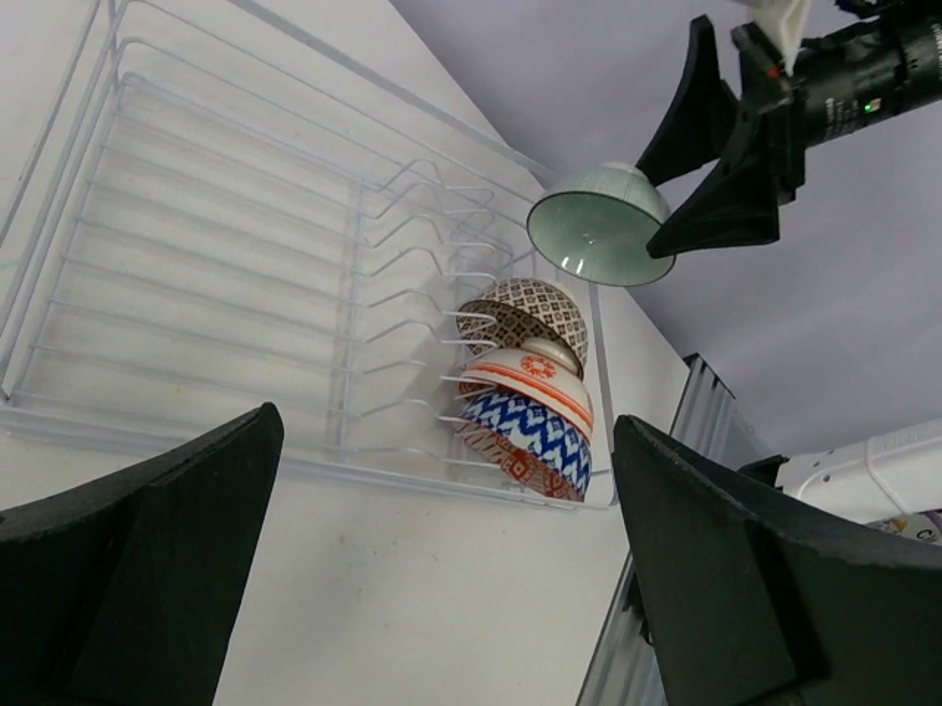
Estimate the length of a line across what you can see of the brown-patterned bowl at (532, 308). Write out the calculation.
Actual size: about 10.4 cm
Edges: (460, 306), (587, 334)
Size in the image = sqrt((587 - 460)^2 + (334 - 306)^2) = 130 px
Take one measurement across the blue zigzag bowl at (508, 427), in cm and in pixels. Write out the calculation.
Actual size: about 10.0 cm
Edges: (469, 401), (588, 481)
Size in the image = sqrt((588 - 469)^2 + (481 - 401)^2) = 143 px
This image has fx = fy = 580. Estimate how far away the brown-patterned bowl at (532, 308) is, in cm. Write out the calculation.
Distance from the camera = focal length * actual size / size in the image = 580 * 10.4 / 130 = 46.4 cm
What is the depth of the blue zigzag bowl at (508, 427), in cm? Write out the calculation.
Distance from the camera = focal length * actual size / size in the image = 580 * 10.0 / 143 = 40.6 cm
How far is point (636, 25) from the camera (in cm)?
60.5
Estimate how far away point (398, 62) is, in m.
0.639
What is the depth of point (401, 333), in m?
0.506
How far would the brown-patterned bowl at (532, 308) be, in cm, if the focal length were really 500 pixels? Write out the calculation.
Distance from the camera = focal length * actual size / size in the image = 500 * 10.4 / 130 = 40.0 cm
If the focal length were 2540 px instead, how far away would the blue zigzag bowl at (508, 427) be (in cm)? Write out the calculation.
Distance from the camera = focal length * actual size / size in the image = 2540 * 10.0 / 143 = 177.6 cm
